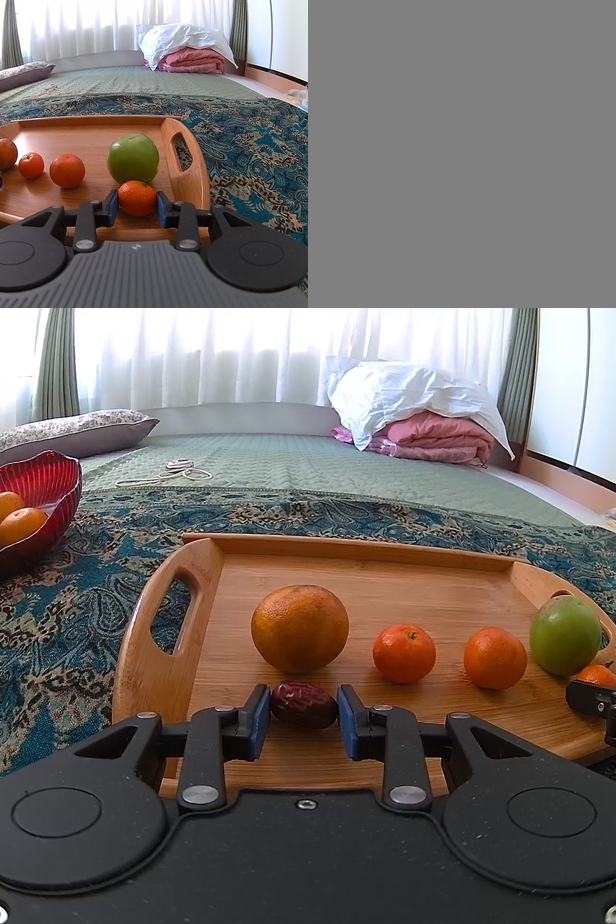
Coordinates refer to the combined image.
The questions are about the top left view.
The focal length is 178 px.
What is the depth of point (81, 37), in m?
1.34
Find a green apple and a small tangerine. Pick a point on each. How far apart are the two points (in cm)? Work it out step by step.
Green apple: at (132, 157), depth ≈ 17.5 cm
Small tangerine: at (137, 198), depth ≈ 12.8 cm
Difference in the image plane ≈ 2.8 cm
Depth difference = 17.5 − 12.8 = 4.7 cm
Total distance = √(difference in the image plane² + depth difference²) = √(2.8² + 4.7²) = 5.5 cm
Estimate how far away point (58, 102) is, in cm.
51.7
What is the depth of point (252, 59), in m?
1.15
